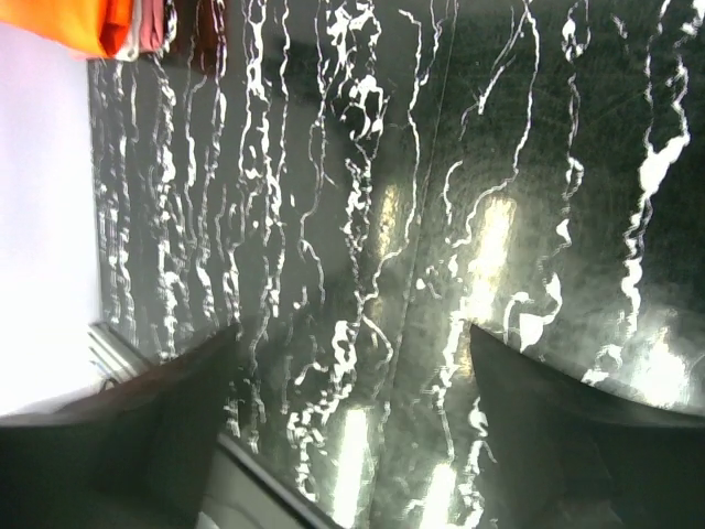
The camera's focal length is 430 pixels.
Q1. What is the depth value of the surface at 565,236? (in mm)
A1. 240 mm

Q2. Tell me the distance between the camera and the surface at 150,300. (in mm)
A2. 599 mm

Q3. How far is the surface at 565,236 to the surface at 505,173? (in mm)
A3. 51 mm

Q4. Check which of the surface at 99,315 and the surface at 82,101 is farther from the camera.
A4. the surface at 99,315

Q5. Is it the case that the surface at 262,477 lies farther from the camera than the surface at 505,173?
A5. yes

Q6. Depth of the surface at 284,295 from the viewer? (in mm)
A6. 406 mm

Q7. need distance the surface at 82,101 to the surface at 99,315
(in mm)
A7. 359 mm

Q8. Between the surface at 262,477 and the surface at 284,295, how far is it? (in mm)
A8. 227 mm

